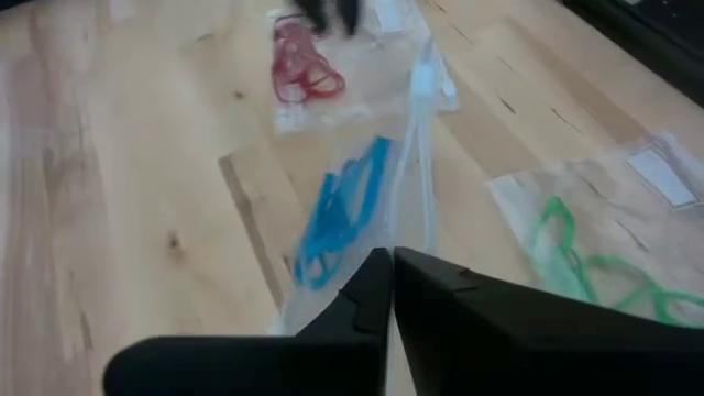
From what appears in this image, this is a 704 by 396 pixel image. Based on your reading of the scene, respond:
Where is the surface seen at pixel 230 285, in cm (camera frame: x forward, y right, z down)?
(23.8, -8.2, 5.7)

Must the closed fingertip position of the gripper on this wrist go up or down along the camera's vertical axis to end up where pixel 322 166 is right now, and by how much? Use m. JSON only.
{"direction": "up", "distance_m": 0.044}

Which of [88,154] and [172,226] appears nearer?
[172,226]

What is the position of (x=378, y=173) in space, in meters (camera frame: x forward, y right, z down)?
(0.271, 0.019, -0.020)

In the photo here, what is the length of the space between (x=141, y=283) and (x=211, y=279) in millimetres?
50

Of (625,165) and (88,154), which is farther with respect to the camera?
(88,154)

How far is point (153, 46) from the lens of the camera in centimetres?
35.7

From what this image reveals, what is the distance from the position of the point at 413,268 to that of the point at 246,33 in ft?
1.146

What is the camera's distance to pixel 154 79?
334 millimetres

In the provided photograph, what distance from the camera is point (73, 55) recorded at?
36.0 centimetres

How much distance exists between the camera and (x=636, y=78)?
297 mm

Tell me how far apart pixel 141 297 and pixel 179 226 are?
5.4 centimetres

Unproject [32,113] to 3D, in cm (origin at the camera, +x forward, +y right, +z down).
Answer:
(32.4, -29.6, -7.9)

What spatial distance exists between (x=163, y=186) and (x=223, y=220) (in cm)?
6.2

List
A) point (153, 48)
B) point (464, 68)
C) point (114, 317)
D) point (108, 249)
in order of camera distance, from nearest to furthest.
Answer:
point (114, 317)
point (108, 249)
point (464, 68)
point (153, 48)

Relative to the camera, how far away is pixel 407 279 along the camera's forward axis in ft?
0.279

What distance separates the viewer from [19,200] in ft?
0.921

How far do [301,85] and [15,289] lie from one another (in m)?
0.261

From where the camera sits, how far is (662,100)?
0.284 metres

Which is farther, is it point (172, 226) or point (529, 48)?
point (529, 48)

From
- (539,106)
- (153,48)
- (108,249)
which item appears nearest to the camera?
(108,249)

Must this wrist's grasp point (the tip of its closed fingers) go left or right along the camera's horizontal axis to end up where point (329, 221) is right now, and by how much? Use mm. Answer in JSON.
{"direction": "left", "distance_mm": 28}

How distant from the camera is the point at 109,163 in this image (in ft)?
0.959

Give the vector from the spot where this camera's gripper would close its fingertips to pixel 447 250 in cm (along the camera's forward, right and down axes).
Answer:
(13.0, 5.2, 1.5)

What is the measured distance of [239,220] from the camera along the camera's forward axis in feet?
0.851

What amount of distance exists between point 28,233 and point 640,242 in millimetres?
436

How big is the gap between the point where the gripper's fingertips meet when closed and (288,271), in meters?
0.144
